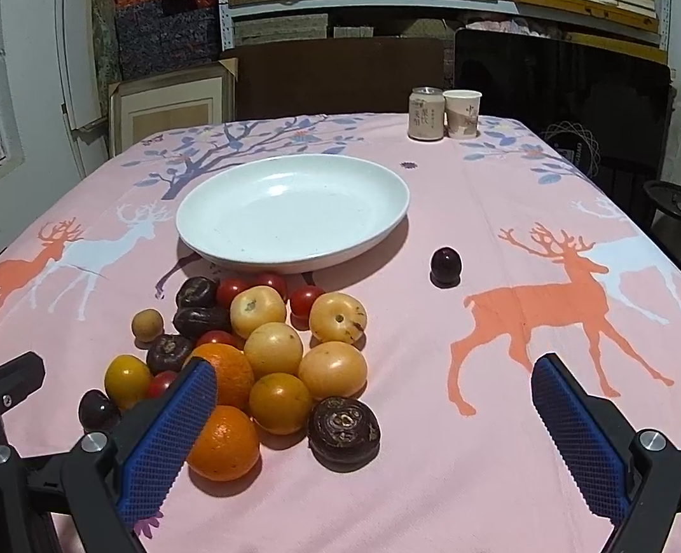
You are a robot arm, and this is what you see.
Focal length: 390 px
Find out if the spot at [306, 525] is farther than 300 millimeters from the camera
nope

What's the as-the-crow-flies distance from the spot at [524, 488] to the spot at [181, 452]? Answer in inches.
7.3 inches

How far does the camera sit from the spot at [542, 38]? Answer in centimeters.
110.6 centimeters

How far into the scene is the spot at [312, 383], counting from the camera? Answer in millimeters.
237 millimeters

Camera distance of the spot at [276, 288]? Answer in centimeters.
31.7 centimeters

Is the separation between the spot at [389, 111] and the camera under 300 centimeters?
yep

